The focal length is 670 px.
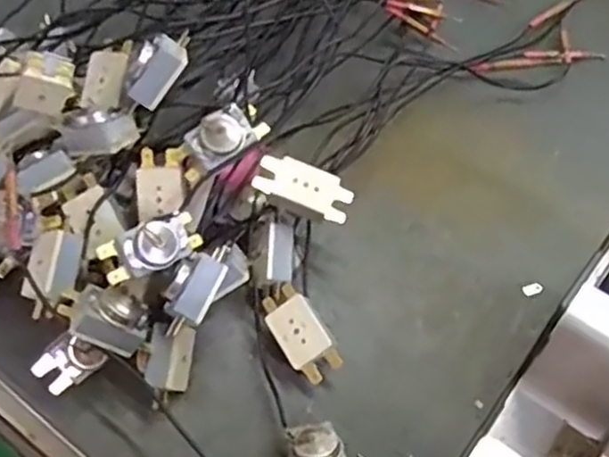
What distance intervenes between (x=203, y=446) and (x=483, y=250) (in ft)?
0.72

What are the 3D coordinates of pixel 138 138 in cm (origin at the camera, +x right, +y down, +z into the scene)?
(-10.4, -5.6, 42.4)

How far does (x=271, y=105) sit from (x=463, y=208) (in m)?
0.16

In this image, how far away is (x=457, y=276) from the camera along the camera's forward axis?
438mm

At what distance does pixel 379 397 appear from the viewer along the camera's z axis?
40.3 cm

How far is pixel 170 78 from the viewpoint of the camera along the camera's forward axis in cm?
40.1

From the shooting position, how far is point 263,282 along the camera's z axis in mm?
422

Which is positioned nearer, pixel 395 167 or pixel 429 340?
pixel 429 340

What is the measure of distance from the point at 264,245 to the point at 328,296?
5.6cm

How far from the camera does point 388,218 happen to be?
475 mm

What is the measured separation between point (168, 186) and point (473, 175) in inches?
8.93

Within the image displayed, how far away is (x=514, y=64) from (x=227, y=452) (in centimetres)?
34.8

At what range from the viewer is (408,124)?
1.681 ft

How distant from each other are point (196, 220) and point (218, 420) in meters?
0.12

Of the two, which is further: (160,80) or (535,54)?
(535,54)

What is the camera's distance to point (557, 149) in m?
0.50

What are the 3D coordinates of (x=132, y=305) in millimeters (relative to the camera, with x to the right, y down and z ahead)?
(-97, 44, 382)

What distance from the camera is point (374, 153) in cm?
49.8

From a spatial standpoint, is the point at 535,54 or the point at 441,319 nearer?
the point at 441,319

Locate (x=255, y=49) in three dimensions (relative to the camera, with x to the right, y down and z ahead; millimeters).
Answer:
(-36, -131, 495)

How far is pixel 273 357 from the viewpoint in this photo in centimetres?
41.1
